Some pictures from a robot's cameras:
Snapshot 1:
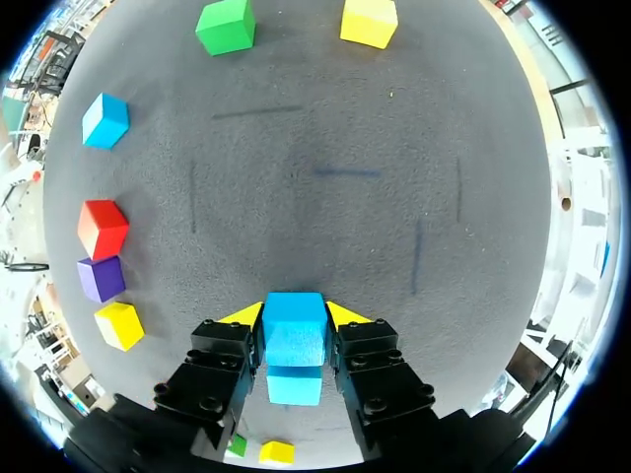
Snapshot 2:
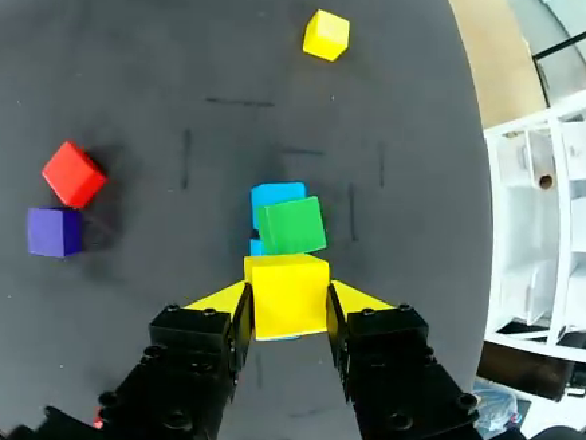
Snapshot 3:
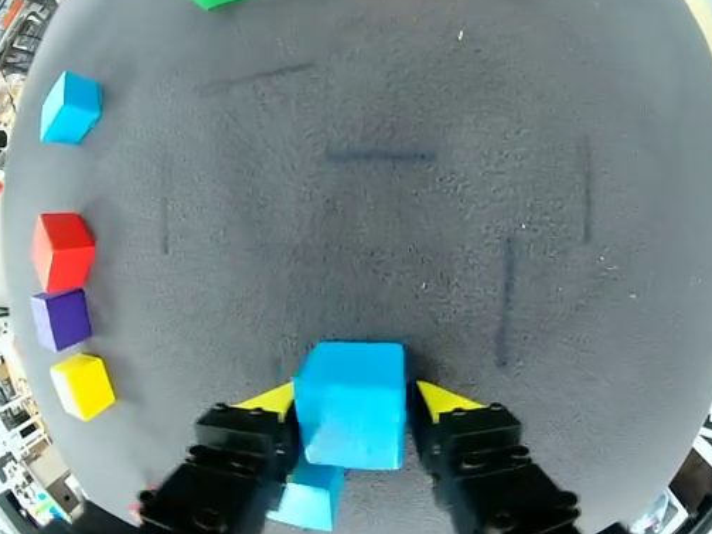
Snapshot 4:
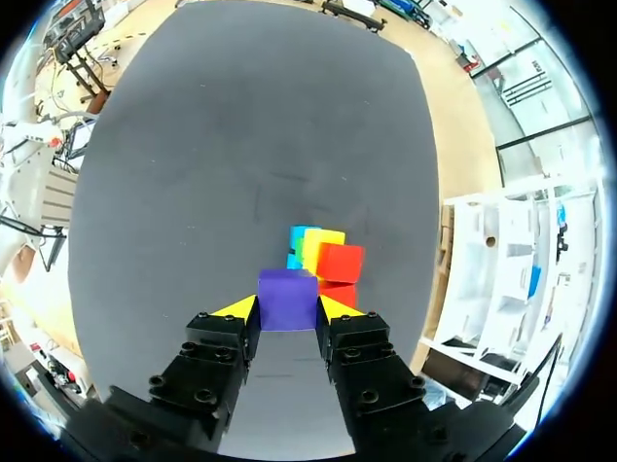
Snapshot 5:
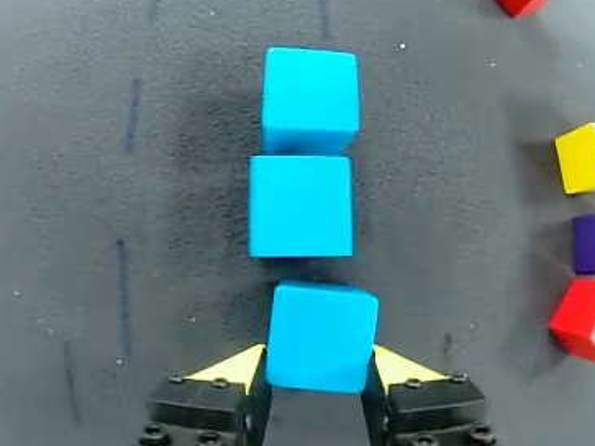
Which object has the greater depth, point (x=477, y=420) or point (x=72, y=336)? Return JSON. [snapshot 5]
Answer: {"answer": "point (x=72, y=336)"}
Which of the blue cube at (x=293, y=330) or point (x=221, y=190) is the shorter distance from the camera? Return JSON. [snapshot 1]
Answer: {"answer": "blue cube at (x=293, y=330)"}
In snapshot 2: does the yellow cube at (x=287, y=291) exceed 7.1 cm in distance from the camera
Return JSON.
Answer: {"answer": true}
